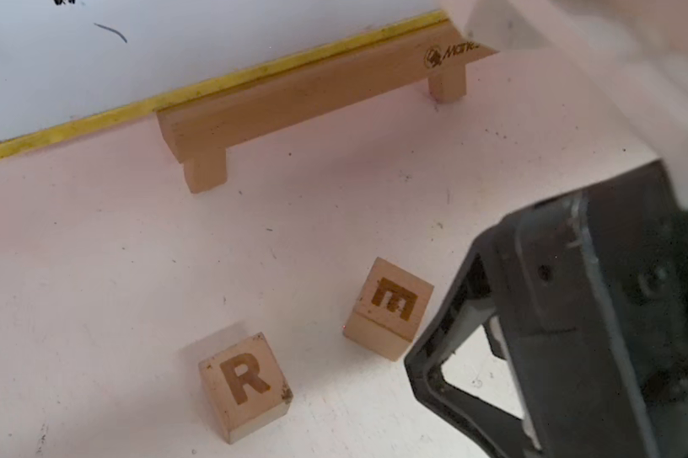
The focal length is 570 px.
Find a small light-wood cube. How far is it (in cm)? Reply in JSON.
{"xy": [248, 391], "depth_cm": 22.8}
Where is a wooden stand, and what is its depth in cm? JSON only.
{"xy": [231, 117], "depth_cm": 24.2}
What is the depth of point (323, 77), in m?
0.257
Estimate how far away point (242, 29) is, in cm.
24.6
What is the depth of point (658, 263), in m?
0.100
